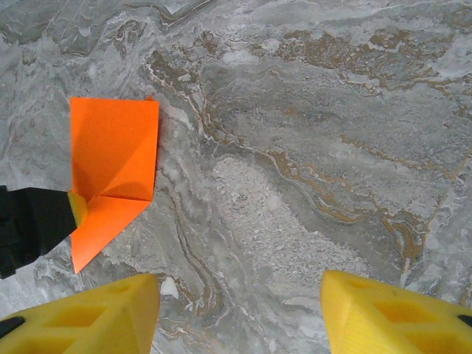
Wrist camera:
Counting only the direction the gripper points, the orange paper seen at column 114, row 158 is ahead of the jaw tips by 8 inches.
Lining my fingers up with the orange paper seen at column 114, row 158 takes a sideways move of 5 inches to the left.
